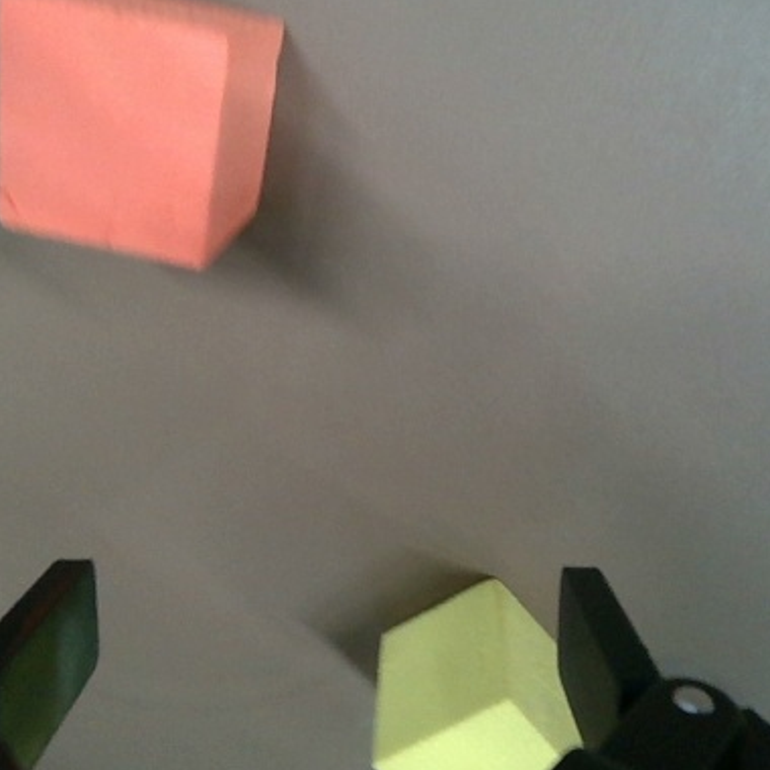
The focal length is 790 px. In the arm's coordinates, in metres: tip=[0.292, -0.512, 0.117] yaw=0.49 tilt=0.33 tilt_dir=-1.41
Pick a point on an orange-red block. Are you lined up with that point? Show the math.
Orange-red block: pixel (130, 120)
Spot straight below the gripper: (388, 347)
Gap right in the image: about -0.058 m
Gap up in the image: about 0.089 m
Image right, in the arm's axes = (cos(yaw), sin(yaw)) = (cos(0.49), sin(0.49)) = (0.882, 0.471)
Image up, in the arm's axes = (-sin(yaw), cos(yaw)) = (-0.471, 0.882)
Move = gap right * image right + gap up * image up = -0.058 * (0.882, 0.471) + 0.089 * (-0.471, 0.882) = (-0.093, 0.051) m
Target = tip + move = (0.292, -0.512) + (-0.093, 0.051) = (0.199, -0.461) m
Distance to move = sqrt((-0.093)^2 + 0.051^2) = 0.106 m
Lined up (within 0.02 m)? 0.106 >= 0.02, so no
